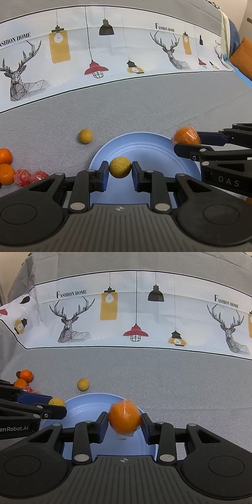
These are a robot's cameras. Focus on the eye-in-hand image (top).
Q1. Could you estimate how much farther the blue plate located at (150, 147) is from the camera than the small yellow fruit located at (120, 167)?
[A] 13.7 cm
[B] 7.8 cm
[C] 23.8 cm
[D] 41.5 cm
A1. A

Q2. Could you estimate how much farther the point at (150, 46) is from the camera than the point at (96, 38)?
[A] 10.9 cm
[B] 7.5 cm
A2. A

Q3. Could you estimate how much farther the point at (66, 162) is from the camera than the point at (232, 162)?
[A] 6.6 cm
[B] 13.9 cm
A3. B

